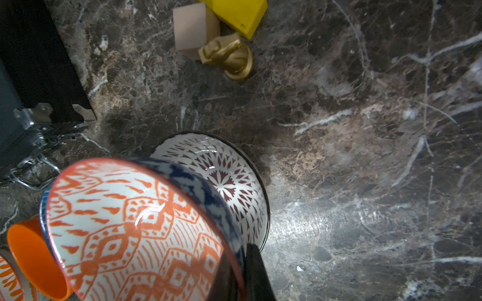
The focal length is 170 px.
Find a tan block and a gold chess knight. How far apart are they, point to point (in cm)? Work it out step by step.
Tan block: pixel (196, 22), depth ≈ 13.6 cm
Gold chess knight: pixel (226, 52), depth ≈ 12.0 cm
Gap across the image ≈ 4.1 cm
Depth gap = 13.6 - 12.0 = 1.6 cm
Straight-line distance = √(gap across the image² + depth gap²) = √(4.1² + 1.6²) = 4.4 cm
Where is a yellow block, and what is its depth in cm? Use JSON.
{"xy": [241, 14], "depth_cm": 13.9}
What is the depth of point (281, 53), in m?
0.150
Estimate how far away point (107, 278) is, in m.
0.109
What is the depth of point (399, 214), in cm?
14.7
